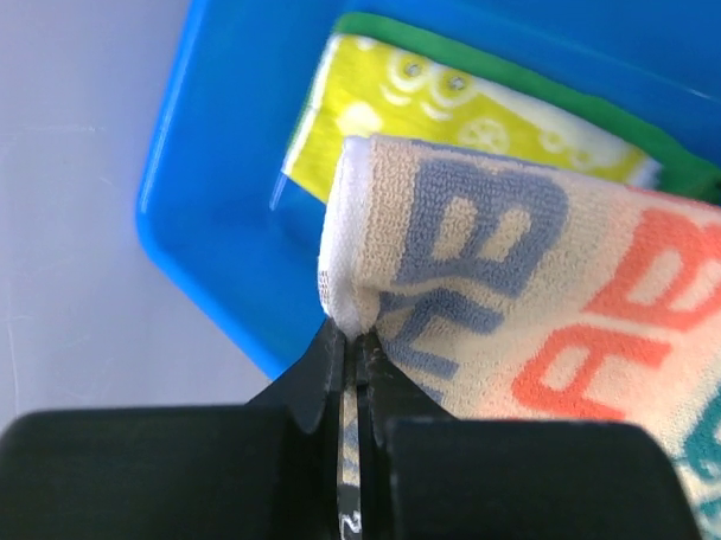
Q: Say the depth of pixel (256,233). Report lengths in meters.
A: 0.431 m
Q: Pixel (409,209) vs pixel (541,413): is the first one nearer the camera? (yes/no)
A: Yes
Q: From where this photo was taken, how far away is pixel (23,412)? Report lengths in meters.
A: 0.335 m
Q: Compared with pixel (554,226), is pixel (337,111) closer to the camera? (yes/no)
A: No
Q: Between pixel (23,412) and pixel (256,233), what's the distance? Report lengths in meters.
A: 0.227 m
